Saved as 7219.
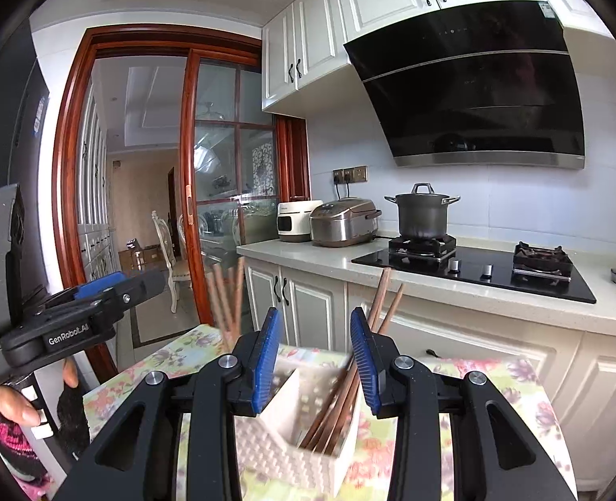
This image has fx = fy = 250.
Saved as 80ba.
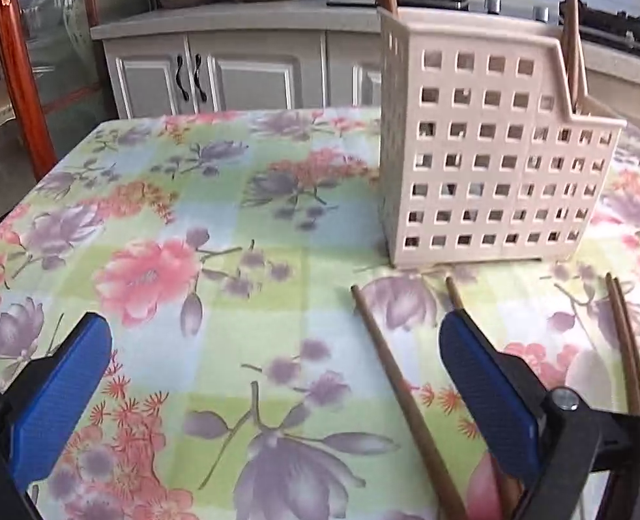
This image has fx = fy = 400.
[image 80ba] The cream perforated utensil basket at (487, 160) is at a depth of 20 cm.
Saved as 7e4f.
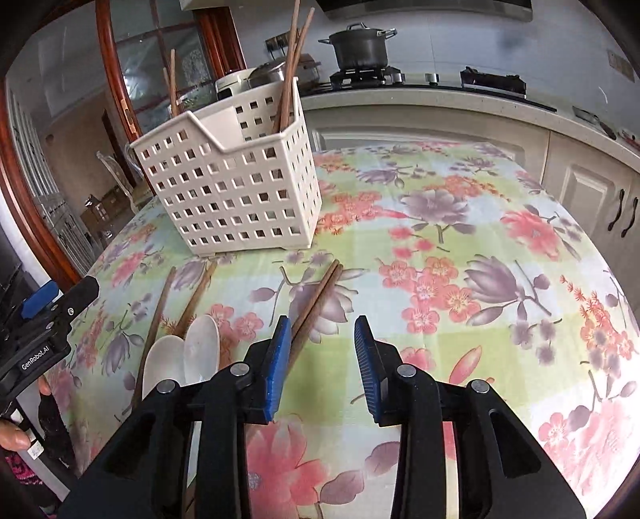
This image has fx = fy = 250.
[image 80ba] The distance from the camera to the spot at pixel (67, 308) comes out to 22 cm.
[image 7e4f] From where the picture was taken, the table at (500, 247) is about 18 cm away.
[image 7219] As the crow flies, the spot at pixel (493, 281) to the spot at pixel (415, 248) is 34 cm.
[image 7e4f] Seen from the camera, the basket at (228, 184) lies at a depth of 18 cm.
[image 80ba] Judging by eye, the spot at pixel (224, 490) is 15 cm from the camera.
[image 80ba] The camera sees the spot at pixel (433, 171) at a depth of 21 cm.
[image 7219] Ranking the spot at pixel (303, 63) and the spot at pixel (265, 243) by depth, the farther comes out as the spot at pixel (265, 243).
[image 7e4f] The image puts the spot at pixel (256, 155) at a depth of 16 cm.
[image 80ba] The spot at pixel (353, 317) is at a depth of 23 cm.
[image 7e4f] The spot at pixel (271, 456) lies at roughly 11 cm from the camera.
